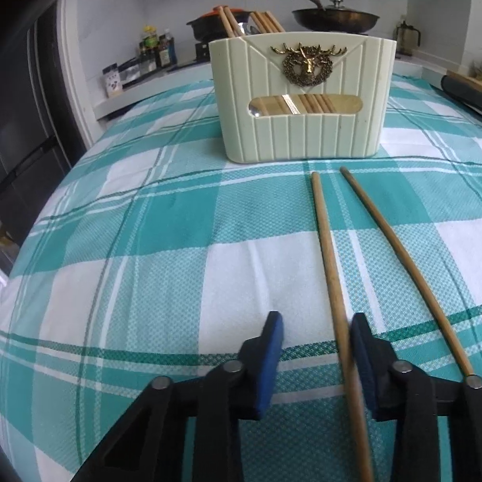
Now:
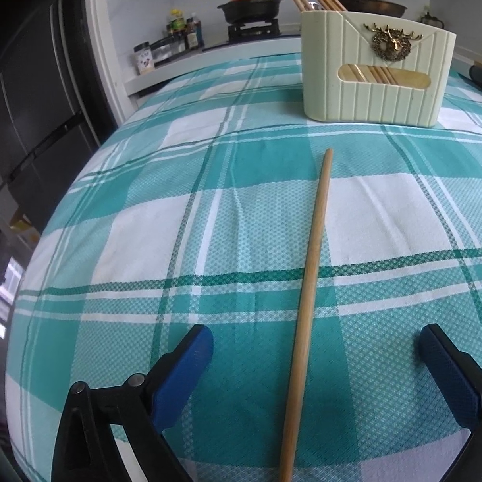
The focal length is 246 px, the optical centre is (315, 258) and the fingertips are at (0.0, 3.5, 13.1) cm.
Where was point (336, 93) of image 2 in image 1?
[249, 131]
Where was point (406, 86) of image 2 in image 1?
[332, 113]
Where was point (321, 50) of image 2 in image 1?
[227, 84]
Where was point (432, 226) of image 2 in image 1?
[316, 309]
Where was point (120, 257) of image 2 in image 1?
[55, 318]
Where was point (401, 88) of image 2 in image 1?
[325, 116]
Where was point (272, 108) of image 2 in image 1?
[199, 148]
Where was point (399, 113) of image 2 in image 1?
[327, 145]
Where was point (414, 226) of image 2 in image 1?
[293, 310]
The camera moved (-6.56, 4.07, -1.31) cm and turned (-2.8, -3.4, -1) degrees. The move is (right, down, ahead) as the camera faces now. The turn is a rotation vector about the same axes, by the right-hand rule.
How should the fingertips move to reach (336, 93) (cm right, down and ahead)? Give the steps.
Same point in image 1: (249, 131)
Lens distortion: too large to triangulate
Estimated depth ≈ 20.2 cm
Right of the camera ≈ 2.1 cm
Down from the camera ≈ -16.2 cm
From the fingertips = (right, down, depth) - fingertips = (2.1, -16.2, 20.2) - (0.0, 3.5, 13.1) = (2.1, -19.7, 7.1) cm
Between the fingers? no
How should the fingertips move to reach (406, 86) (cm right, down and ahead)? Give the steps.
Same point in image 1: (332, 113)
Lens distortion: too large to triangulate
Estimated depth ≈ 19.3 cm
Right of the camera ≈ 9.3 cm
Down from the camera ≈ -17.6 cm
From the fingertips = (right, down, depth) - fingertips = (9.3, -17.6, 19.3) - (0.0, 3.5, 13.1) = (9.3, -21.1, 6.2) cm
Between the fingers? no
